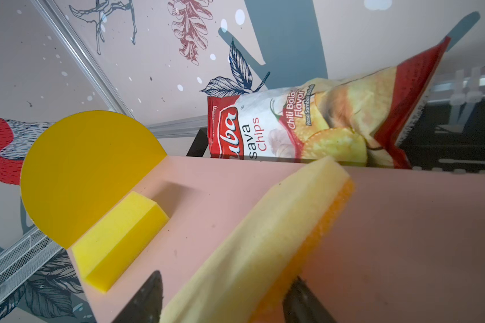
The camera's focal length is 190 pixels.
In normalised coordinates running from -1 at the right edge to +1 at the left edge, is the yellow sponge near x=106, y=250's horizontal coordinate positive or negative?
positive
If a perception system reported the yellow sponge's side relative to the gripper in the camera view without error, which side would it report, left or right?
left
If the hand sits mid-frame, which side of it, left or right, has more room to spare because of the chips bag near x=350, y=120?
left
